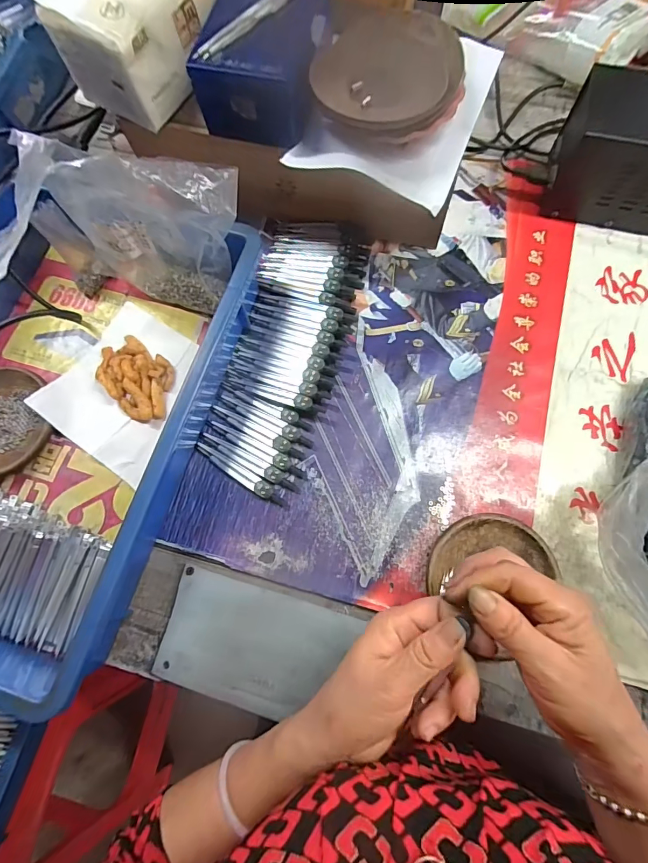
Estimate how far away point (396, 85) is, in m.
0.366
